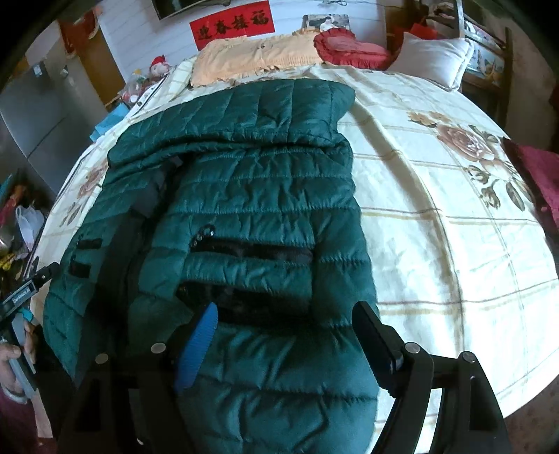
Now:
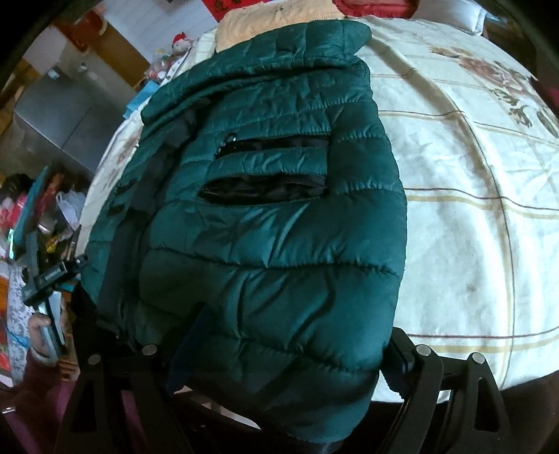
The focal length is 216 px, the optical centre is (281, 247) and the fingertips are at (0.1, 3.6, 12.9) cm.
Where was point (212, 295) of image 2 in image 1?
[208, 410]
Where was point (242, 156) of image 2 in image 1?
[223, 261]
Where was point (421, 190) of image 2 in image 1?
[392, 304]
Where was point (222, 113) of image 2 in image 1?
[195, 186]
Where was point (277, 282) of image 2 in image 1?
[275, 408]
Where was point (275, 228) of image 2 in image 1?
[267, 359]
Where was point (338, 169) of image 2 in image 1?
[322, 297]
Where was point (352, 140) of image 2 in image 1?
[338, 265]
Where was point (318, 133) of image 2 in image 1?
[302, 245]
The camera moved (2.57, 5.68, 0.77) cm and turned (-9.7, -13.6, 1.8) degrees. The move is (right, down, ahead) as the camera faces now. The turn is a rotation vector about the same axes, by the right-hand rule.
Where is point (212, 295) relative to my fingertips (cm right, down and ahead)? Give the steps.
Same point in image 1: (208, 410)
Lens distortion: too large to triangulate
Estimated depth ≈ 11.7 cm
Right of the camera ≈ -3.9 cm
Down from the camera ≈ 2.8 cm
From the fingertips = (right, down, depth) − fingertips = (-3.9, 2.8, 11.7) − (0.1, 3.6, 12.9) = (-4.0, -0.8, -1.2) cm
If I closed now, would that point be between the fingertips? maybe
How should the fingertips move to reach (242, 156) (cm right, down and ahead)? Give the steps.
Same point in image 1: (223, 261)
Lens distortion: too large to triangulate
Estimated depth ≈ 16.1 cm
Right of the camera ≈ -3.1 cm
Down from the camera ≈ -7.3 cm
From the fingertips = (right, down, depth) − fingertips = (-3.1, -7.3, 16.1) − (0.1, 3.6, 12.9) = (-3.2, -10.9, 3.2) cm
If I closed now, would that point be between the fingertips? no
